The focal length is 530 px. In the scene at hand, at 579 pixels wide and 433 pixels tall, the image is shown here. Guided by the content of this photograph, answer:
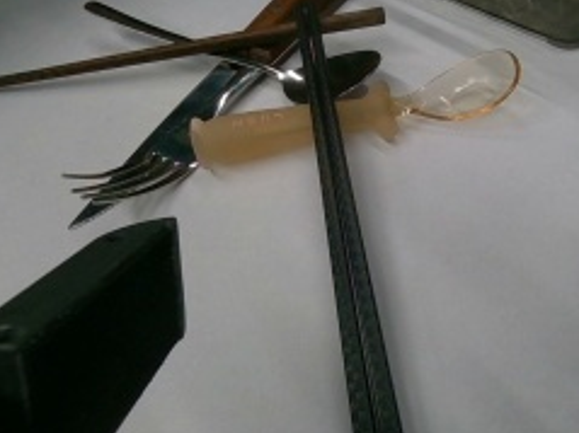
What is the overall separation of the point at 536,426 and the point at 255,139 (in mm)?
138

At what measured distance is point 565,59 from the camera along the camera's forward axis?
0.669 feet

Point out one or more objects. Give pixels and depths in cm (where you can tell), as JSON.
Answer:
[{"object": "fork", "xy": [161, 153], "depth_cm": 22.7}, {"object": "clear spoon", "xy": [350, 110]}, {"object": "black stick", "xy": [342, 221], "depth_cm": 16.7}]

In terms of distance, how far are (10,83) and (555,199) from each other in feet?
0.920

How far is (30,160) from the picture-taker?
0.843 ft

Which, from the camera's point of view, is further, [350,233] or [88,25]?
[88,25]

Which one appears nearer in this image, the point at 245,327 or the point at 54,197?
the point at 245,327

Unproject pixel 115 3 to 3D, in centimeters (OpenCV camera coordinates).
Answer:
(-10.8, -13.5, 34.7)

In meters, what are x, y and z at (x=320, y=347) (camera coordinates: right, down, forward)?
(0.010, 0.038, 0.155)

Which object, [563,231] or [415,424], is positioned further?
[563,231]

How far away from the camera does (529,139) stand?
0.182m

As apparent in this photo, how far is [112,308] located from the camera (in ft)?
0.244

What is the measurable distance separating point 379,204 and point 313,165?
0.112ft

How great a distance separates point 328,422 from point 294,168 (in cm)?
9.9

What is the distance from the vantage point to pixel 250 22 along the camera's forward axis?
0.875 feet

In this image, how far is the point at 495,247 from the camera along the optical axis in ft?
0.520

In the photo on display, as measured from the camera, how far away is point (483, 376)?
5.34 inches

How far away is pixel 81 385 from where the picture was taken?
0.069 metres
